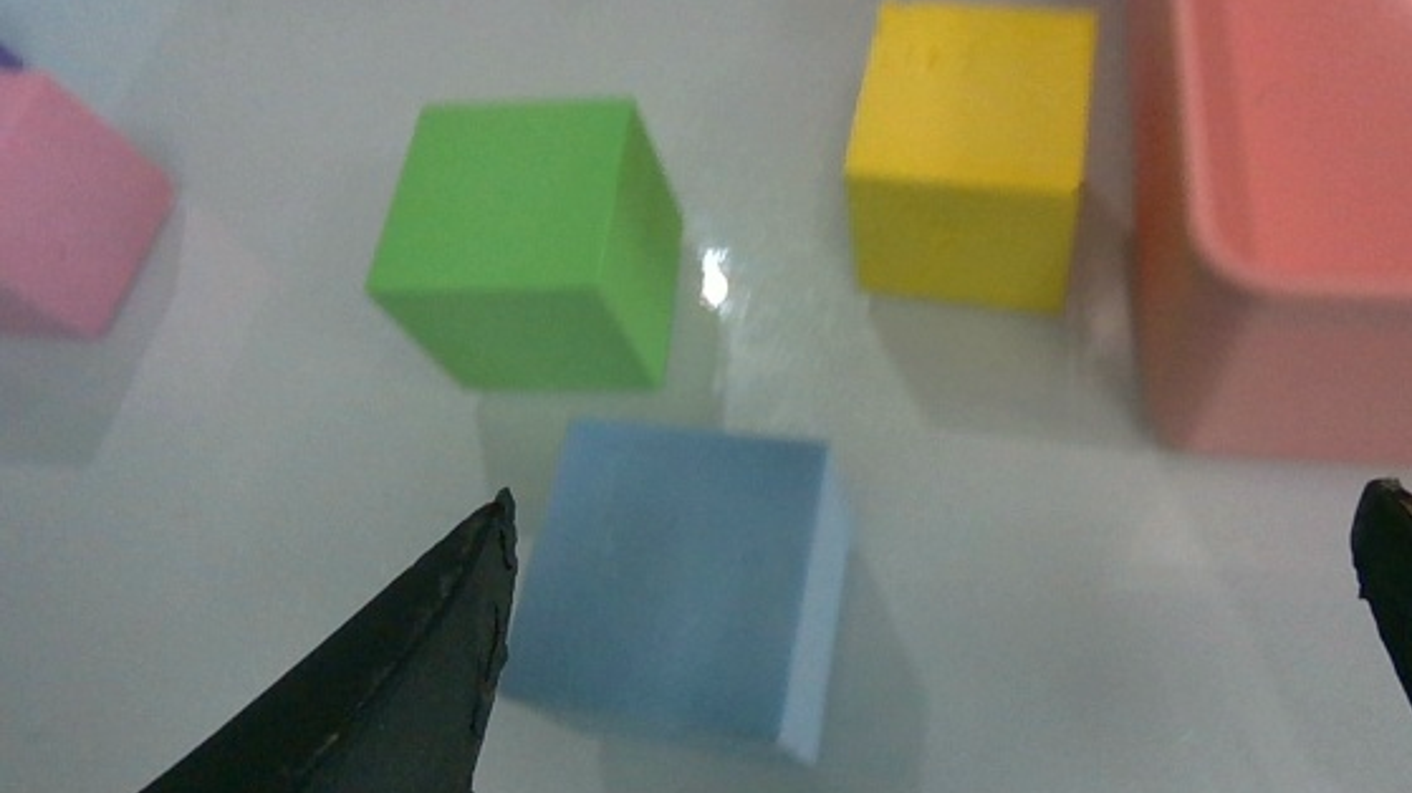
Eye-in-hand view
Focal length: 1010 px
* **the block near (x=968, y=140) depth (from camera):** 10.1 in.
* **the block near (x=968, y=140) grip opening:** 2.3 in.
